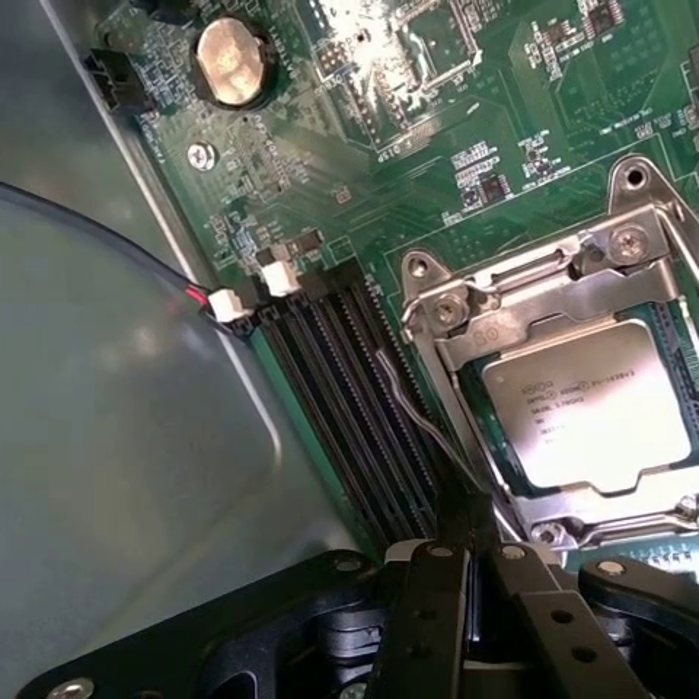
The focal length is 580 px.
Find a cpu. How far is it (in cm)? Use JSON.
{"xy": [597, 415], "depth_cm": 14.3}
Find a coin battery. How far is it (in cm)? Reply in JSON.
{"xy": [232, 63], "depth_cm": 14.6}
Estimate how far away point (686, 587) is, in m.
0.10
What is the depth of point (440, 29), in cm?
13.1
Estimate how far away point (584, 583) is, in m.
0.10
